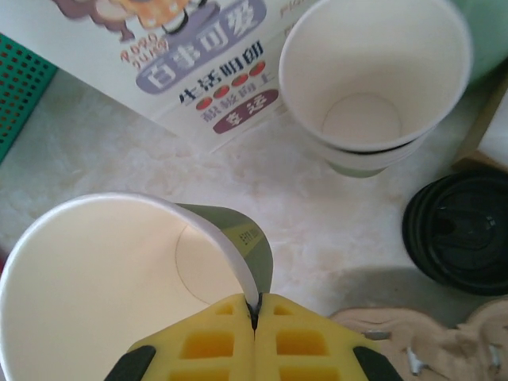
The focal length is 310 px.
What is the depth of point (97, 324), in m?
0.130
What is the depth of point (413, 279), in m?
0.272
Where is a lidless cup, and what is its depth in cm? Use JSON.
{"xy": [119, 279], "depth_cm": 14.2}
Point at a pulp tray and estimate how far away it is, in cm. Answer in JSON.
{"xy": [444, 341], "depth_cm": 22.9}
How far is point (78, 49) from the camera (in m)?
0.156
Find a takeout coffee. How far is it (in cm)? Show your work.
Pixel: (459, 239)
Opposite edges: (454, 174), (454, 286)
Span in the image = 286 - 174 = 112 px
True span ≈ 8.1 cm
Depth = focal length × true span / span in the image = 310 × 8.1 / 112 = 22.4 cm
